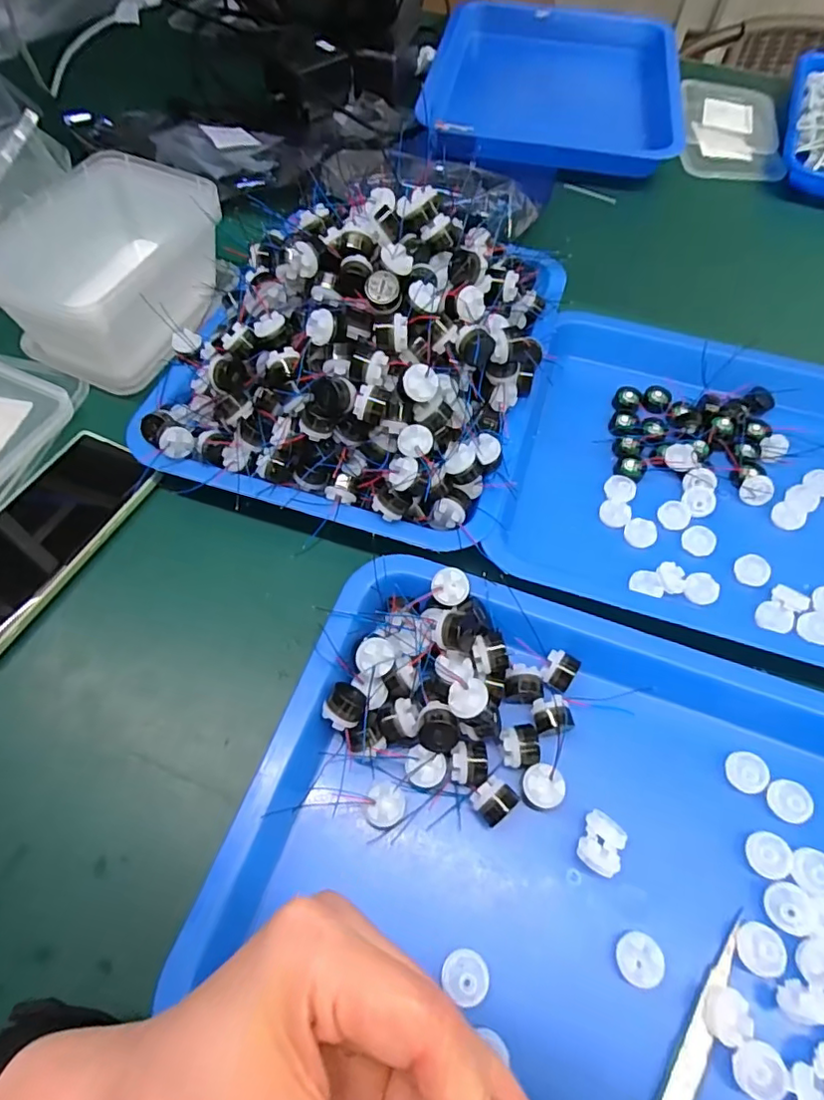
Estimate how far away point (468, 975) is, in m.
0.260
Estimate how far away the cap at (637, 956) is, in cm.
26.7
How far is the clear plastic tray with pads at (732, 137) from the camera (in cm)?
68.8
